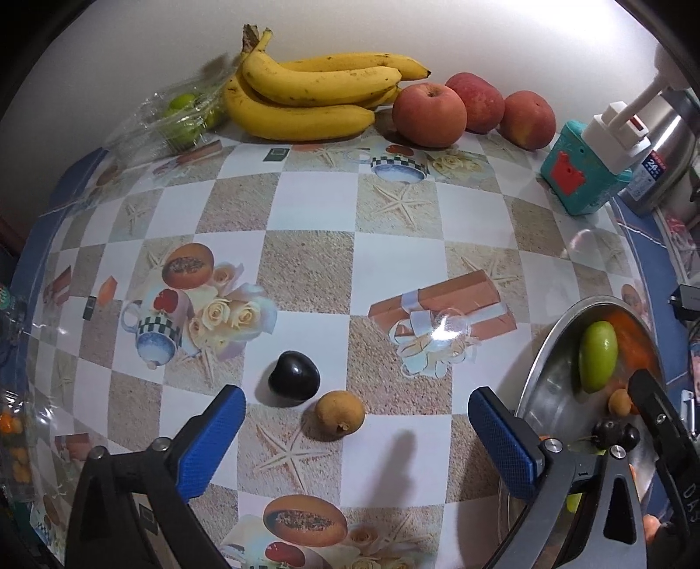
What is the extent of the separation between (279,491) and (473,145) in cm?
35.5

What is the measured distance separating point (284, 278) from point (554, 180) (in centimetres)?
29.4

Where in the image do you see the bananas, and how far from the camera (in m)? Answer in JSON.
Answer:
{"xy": [315, 92], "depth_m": 0.182}

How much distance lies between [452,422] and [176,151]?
391 mm

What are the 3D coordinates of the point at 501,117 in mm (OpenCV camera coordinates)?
(169, -219, 215)

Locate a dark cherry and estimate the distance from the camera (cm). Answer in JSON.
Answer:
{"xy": [294, 375], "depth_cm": 13.8}

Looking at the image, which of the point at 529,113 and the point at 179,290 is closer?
the point at 179,290

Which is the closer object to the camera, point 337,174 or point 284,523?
point 284,523

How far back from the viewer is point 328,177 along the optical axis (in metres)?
0.206

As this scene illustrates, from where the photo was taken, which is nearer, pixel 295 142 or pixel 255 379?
pixel 255 379

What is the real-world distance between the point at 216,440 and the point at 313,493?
8.9 cm

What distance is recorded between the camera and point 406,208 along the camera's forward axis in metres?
0.197

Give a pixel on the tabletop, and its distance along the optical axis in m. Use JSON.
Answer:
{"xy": [315, 210], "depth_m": 0.195}

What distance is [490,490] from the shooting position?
132 mm

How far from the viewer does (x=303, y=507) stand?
13.0cm

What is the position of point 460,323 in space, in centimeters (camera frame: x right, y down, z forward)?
(7.1, 1.0, 16.9)

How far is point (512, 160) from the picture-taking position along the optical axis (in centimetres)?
23.0

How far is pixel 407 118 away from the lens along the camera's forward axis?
197 mm

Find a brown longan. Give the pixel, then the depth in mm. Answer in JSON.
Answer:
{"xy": [340, 415], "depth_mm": 130}

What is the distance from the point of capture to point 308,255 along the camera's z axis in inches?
7.22

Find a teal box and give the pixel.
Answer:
(582, 175)

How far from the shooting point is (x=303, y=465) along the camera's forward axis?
0.140m
